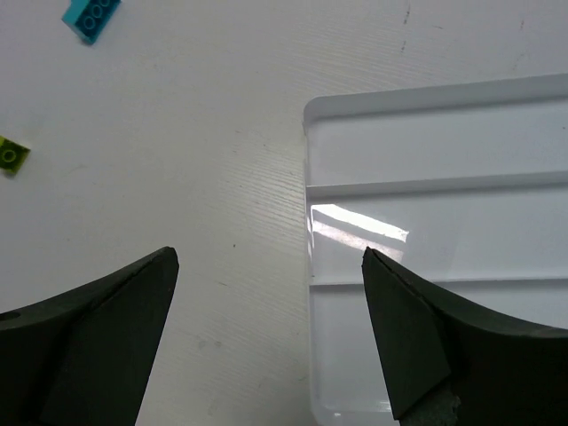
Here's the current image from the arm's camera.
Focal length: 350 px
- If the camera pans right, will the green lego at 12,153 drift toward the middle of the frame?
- No.
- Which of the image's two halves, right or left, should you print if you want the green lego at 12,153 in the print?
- Left.
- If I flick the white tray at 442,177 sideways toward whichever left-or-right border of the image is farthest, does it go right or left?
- Left.
